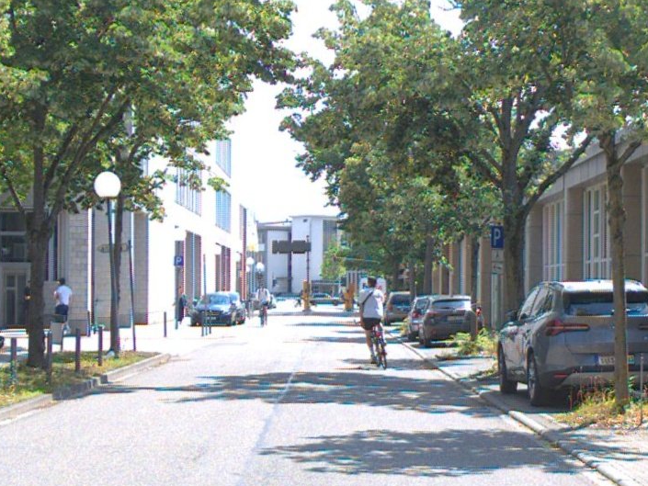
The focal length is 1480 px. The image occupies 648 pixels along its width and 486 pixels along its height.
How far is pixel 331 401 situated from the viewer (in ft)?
67.8

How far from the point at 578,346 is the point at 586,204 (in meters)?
21.2

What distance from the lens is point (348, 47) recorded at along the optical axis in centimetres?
2473

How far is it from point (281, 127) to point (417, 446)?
42.5ft

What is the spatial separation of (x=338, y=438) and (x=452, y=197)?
50.1ft

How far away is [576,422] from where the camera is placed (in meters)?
16.9

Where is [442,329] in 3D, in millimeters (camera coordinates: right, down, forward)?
(3470, 2394, 43175)

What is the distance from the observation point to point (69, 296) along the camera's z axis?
50.0 meters

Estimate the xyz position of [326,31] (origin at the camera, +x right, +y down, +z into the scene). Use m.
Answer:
(0.06, -3.31, 24.57)

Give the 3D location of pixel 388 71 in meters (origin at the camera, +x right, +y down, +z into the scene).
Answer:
(1.19, -3.00, 27.29)

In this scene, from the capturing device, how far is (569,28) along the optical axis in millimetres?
16511

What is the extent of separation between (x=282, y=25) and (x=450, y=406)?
952 centimetres

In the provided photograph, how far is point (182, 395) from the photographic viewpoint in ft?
74.2

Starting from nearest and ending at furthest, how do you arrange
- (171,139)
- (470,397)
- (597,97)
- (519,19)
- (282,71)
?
(597,97) → (519,19) → (470,397) → (282,71) → (171,139)

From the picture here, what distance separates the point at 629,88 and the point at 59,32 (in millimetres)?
12409

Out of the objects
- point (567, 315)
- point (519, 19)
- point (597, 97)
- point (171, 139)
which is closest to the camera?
point (597, 97)

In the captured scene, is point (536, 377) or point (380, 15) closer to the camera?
point (536, 377)

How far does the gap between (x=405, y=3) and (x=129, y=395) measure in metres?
10.7

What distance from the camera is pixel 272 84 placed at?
2792cm

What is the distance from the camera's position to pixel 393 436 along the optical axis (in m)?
15.8

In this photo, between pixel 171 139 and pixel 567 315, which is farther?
pixel 171 139

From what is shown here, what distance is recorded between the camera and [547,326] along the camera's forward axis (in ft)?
65.0

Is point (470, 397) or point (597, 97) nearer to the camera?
point (597, 97)
